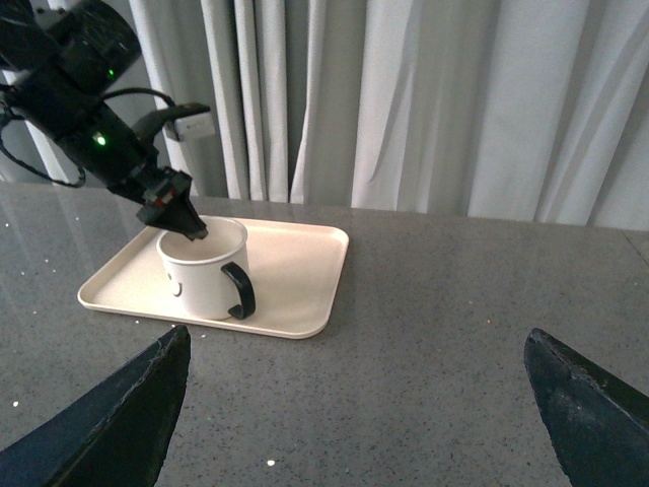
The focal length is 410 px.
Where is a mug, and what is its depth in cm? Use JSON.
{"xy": [206, 269], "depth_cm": 40.4}
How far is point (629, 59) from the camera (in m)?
0.471
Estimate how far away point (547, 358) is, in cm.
9.0
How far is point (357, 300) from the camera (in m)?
0.483
